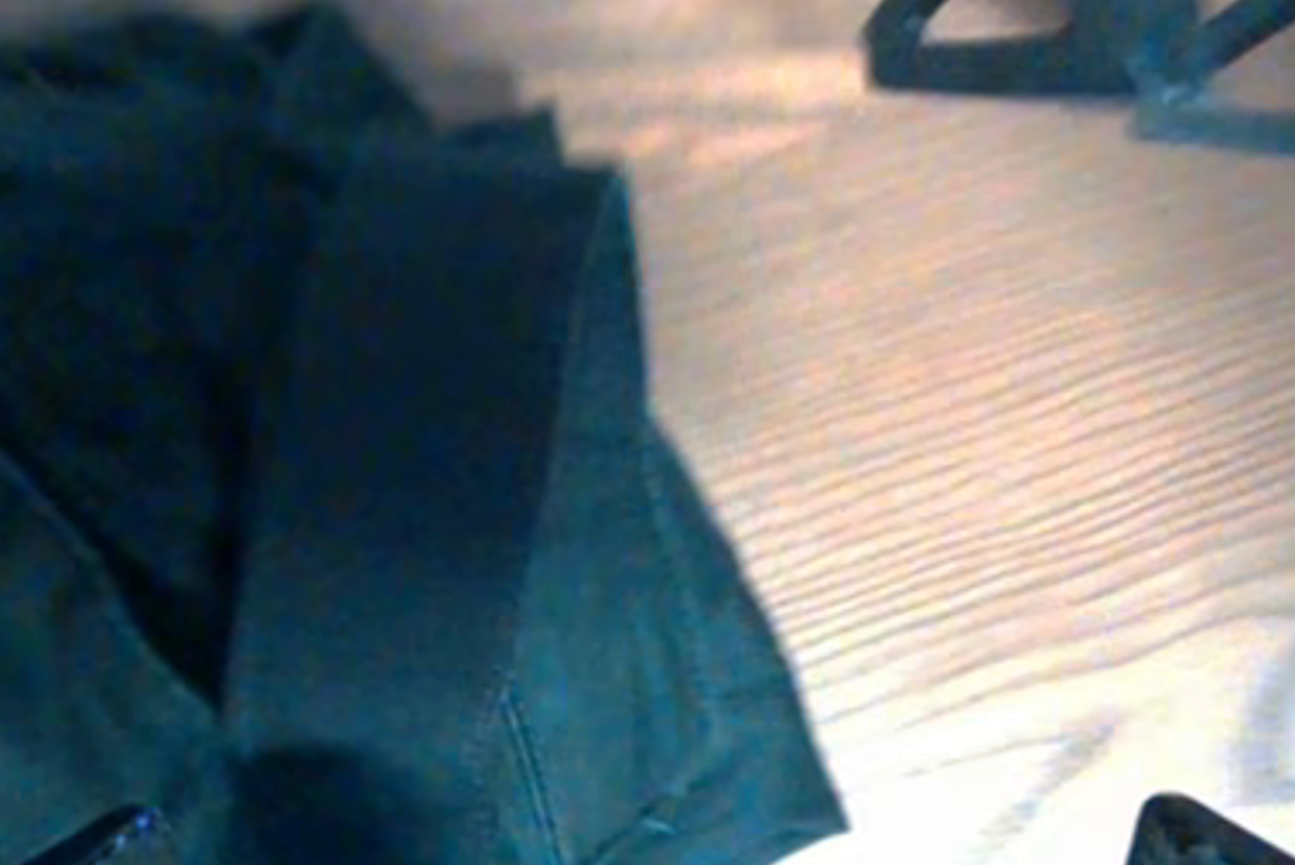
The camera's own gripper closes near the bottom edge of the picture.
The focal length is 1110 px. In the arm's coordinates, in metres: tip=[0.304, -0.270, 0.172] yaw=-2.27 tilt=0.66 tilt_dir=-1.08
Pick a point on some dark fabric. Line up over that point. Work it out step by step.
Dark fabric: pixel (111, 480)
Spot straight below the gripper: (413, 715)
Error right in the image ≈ -0.071 m
Error up in the image ≈ 0.053 m
Image right, in the arm's axes = (cos(yaw), sin(yaw)) = (cos(-2.27), sin(-2.27)) = (-0.644, -0.765)
Image up, in the arm's axes = (-sin(yaw), cos(yaw)) = (0.765, -0.644)
Move = error right × image right + error up × image up = -0.071 × (-0.644, -0.765) + 0.053 × (0.765, -0.644) = (0.086, 0.020) m
Goal = tip + move = (0.304, -0.270) + (0.086, 0.020) = (0.390, -0.250) m
Length of the move = √(0.086² + 0.020²) = 0.088 m
Already lined up (within 0.02 m)? 0.088 ≥ 0.02, so no
